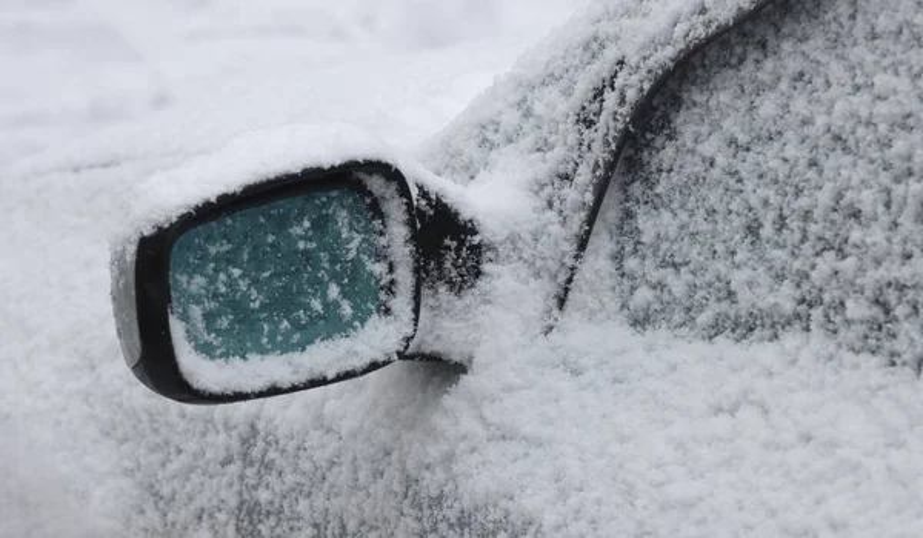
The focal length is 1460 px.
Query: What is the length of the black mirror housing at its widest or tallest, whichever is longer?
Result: I'd say 22.5 cm.
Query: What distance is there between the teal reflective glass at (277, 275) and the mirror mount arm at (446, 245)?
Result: Roughly 14.2 cm.
